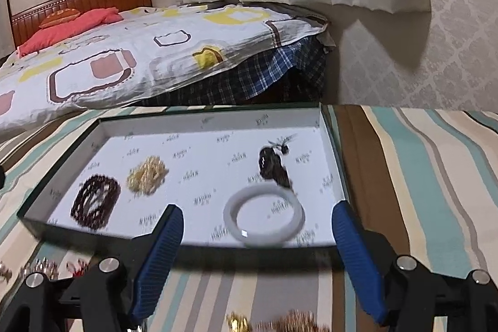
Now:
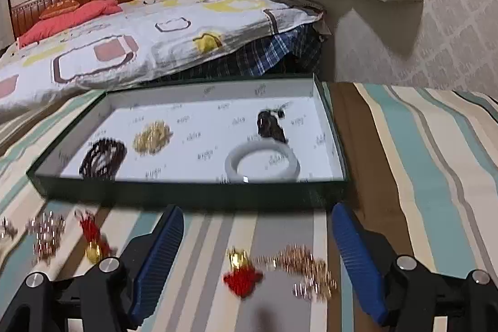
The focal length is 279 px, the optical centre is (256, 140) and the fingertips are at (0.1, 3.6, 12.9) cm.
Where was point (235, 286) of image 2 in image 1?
out of view
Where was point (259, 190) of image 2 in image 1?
[259, 250]
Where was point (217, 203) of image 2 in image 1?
[216, 259]
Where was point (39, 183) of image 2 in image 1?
[30, 225]
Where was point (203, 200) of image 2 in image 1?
[201, 255]
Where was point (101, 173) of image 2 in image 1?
[93, 216]
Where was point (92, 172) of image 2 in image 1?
[83, 215]
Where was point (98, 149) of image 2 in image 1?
[90, 188]
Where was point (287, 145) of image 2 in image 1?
[291, 190]
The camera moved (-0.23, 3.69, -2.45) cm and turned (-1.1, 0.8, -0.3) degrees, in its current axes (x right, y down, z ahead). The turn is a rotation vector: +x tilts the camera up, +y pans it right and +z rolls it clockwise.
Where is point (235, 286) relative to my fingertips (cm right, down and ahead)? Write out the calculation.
Match in image 1: out of view, so can't triangulate
Depth by eye ≈ 16.4 cm
Right of the camera ≈ -1.4 cm
Down from the camera ≈ 9.5 cm
Offset = (right, down, depth) - fingertips = (-1.4, 9.5, 16.4) - (0.1, 3.6, 12.9) = (-1.5, 5.9, 3.5) cm
If I closed now, would that point be between the fingertips? no
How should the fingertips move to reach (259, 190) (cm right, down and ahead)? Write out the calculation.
Match in image 1: (259, 250)
Lens distortion: too large to triangulate
Depth by eye ≈ 20.7 cm
Right of the camera = (x - centre x) × depth / focal length = (259 - 256) × 20.7 / 279 = 0.2 cm
Down from the camera = (y - centre y) × depth / focal length = (190 - 140) × 20.7 / 279 = 3.7 cm
Offset = (right, down, depth) - fingertips = (0.2, 3.7, 20.7) - (0.1, 3.6, 12.9) = (0.1, 0.1, 7.8) cm
If I closed now, would that point be between the fingertips? no
